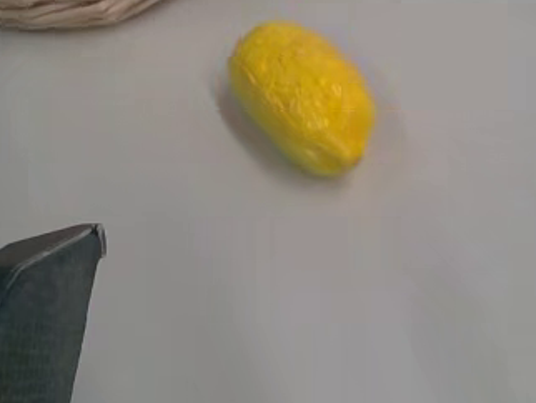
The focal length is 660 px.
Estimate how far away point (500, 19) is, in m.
0.345
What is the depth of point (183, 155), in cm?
28.4
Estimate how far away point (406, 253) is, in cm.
25.4
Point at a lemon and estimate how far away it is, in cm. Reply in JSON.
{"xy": [300, 95], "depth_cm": 25.0}
